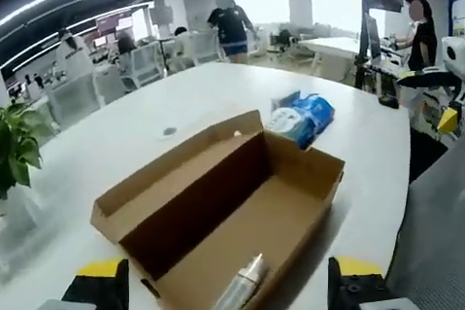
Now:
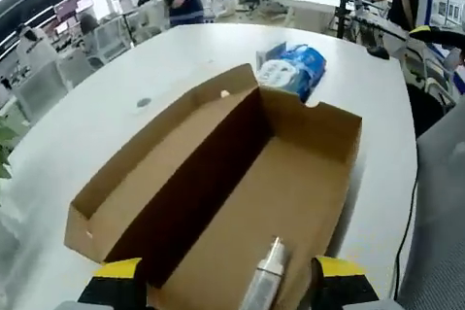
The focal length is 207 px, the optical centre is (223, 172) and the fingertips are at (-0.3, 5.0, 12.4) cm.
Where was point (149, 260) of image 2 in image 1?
[153, 254]
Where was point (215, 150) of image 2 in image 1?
[220, 178]
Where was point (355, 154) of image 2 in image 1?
[334, 192]
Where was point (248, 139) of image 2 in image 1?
[249, 174]
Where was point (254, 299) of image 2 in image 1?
[232, 298]
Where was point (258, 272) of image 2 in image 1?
[238, 277]
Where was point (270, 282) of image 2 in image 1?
[246, 286]
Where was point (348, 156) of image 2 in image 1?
[328, 195]
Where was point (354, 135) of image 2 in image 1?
[336, 177]
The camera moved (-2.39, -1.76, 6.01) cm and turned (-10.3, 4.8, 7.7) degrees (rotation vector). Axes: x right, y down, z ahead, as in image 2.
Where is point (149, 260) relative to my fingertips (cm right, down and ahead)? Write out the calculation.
In image 1: (153, 254)
Lens distortion: large, but it has little effect on this depth
Without the rotation = (153, 254) rotated by (10.3, -4.8, -7.7) degrees = (147, 225)
Parallax in y = 225 − 260 = -35 px
Pixels from centre = 225 − 172 = 53 px
Depth = (focal length × move down − pixels from centre × move ahead) ÷ parallax = (207 × (-1.76) − 53 × 6.01) ÷ (-35) = (-364.32 − 318.53) ÷ (-35) = -682.85 ÷ (-35) = 19.5 cm
Right of the camera ≈ -7.9 cm
Down from the camera ≈ 9.4 cm
From the fingertips = (right, down, depth) − fingertips = (-7.9, 9.4, 19.5) − (-0.3, 5.0, 12.4) = (-7.6, 4.4, 7.1) cm
Between the fingers? no
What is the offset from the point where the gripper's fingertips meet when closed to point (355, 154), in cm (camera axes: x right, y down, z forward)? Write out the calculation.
In image 1: (334, 192)
Lens distortion: too large to triangulate
Depth by eye ≈ 18.5 cm
Right of the camera ≈ 13.9 cm
Down from the camera ≈ -1.9 cm
From the fingertips = (right, down, depth) − fingertips = (13.9, -1.9, 18.5) − (-0.3, 5.0, 12.4) = (14.2, -6.9, 6.1) cm
Between the fingers? no
